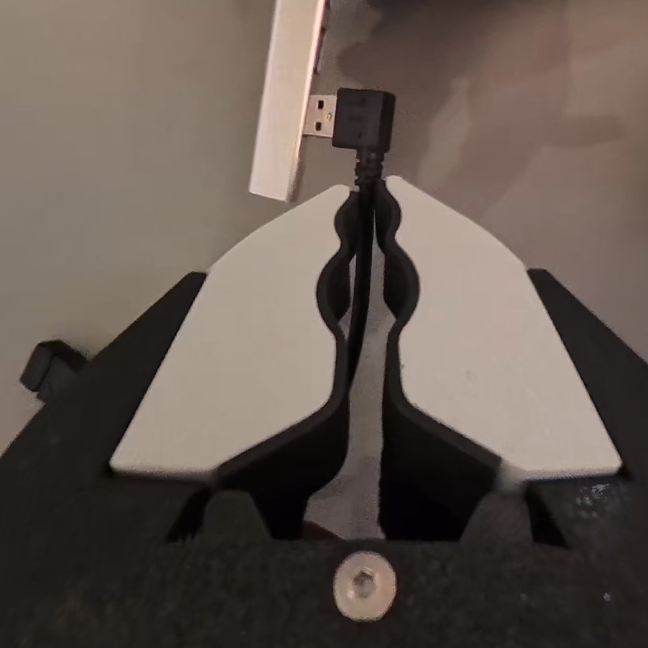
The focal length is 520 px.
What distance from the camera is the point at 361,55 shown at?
0.814 feet

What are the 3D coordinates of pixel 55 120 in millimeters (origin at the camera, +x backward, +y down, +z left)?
(-254, -104, 130)

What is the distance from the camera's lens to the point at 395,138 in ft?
0.78

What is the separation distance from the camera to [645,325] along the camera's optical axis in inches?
8.24

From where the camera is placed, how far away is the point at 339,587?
55mm

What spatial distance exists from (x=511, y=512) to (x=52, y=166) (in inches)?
10.18

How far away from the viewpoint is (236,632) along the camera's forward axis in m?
0.05

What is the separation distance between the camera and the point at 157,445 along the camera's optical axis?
7.2cm

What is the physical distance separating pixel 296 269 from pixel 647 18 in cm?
27.7

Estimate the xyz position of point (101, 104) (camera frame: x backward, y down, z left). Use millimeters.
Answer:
(-254, -113, 109)

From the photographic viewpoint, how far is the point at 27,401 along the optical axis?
22.8cm

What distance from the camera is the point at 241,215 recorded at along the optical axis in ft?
0.77

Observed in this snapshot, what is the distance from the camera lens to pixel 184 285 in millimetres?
95

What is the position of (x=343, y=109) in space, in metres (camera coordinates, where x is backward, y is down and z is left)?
(-0.131, -0.060, -0.006)
